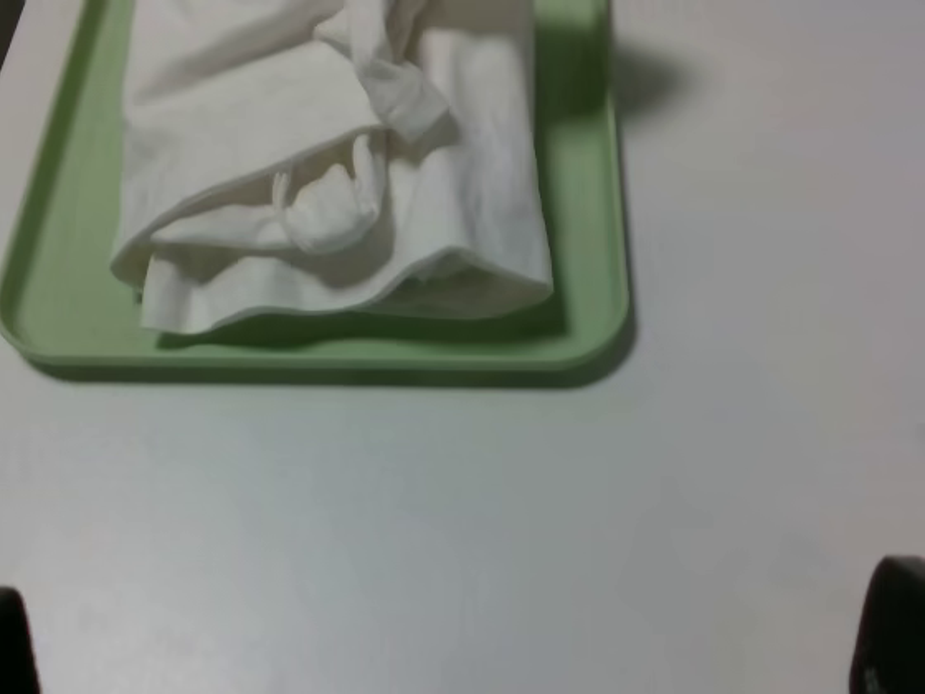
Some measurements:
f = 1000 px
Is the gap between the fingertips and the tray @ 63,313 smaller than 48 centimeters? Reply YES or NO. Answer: YES
